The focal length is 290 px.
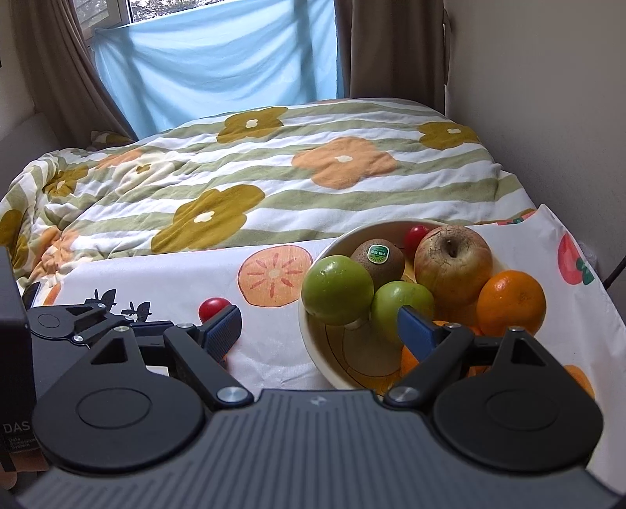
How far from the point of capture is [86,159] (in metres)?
1.007

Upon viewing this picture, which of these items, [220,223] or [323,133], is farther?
[323,133]

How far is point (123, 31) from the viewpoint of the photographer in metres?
0.963

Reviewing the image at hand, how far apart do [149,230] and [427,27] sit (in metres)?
1.390

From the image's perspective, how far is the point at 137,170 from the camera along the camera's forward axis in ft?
2.945

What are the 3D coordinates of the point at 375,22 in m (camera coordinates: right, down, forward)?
(0.260, -0.965, 1.010)

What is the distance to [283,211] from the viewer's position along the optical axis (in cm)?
65.1

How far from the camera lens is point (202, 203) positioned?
71.7 centimetres

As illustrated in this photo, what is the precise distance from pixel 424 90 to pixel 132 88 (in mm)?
1541

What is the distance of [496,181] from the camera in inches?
25.55

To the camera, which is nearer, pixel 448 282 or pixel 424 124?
pixel 448 282

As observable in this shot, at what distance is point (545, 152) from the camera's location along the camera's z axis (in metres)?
0.670

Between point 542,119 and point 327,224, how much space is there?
75.9 centimetres

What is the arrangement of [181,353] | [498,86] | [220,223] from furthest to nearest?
[498,86] → [220,223] → [181,353]

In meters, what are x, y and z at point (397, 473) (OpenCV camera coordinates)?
(0.013, 0.038, 0.035)

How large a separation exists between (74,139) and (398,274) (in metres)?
1.867

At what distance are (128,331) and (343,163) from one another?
763 mm

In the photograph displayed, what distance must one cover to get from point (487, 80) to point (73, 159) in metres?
1.863

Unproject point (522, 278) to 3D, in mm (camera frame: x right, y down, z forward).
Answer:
(153, 28, 177)

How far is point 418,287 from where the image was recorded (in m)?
0.209

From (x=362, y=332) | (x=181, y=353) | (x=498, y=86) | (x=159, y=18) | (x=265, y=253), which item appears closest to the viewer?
(x=181, y=353)

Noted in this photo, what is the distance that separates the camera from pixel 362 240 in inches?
11.27
